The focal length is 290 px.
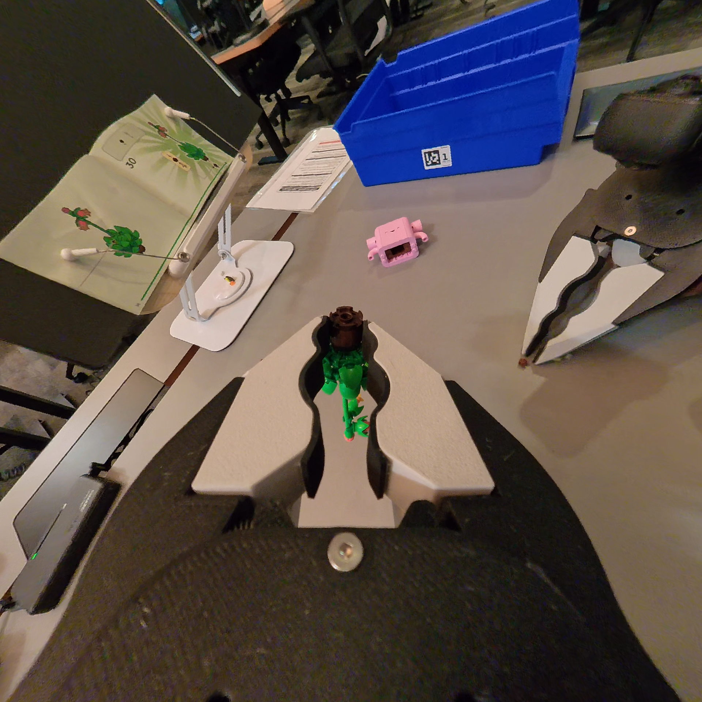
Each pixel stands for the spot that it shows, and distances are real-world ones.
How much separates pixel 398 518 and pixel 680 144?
274mm

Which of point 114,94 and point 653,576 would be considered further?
point 114,94

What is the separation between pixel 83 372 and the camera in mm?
1882

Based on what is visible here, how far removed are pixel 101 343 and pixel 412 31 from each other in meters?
4.067

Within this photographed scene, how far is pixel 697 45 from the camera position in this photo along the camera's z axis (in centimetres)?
133.2

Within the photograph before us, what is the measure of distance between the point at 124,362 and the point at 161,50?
44.8 centimetres

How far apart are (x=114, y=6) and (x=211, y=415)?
1.664 ft

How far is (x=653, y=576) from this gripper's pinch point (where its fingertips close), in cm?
23.9

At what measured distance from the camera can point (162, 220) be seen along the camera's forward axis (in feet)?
1.046

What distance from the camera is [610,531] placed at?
7.70 inches

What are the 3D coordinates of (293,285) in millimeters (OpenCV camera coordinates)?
(-88, -101, 452)

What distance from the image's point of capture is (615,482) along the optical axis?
207mm

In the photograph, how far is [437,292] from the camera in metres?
0.346

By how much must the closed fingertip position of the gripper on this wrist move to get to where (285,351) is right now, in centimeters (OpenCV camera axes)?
(-2.4, 1.5, -4.5)

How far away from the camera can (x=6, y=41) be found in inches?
10.18

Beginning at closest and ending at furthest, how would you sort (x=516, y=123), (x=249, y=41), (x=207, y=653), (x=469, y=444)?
(x=207, y=653) → (x=469, y=444) → (x=516, y=123) → (x=249, y=41)

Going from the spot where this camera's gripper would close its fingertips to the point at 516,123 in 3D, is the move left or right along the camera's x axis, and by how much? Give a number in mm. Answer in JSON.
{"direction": "right", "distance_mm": 199}

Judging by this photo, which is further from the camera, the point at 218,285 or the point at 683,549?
the point at 218,285

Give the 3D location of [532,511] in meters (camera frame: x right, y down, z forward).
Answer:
(0.037, 0.033, 0.060)

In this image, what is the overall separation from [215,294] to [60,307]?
0.843 feet

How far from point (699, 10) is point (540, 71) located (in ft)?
7.018

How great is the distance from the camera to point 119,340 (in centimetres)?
26.9

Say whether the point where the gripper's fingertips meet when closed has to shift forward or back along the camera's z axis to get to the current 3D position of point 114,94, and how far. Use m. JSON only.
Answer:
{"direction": "forward", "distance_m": 0.158}

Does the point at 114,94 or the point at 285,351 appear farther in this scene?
the point at 114,94

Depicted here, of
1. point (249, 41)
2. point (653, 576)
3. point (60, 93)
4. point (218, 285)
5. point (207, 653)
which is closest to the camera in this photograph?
point (207, 653)

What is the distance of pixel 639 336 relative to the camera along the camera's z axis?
0.810ft

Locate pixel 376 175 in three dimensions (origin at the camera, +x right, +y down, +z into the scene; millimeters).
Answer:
(42, -291, 489)
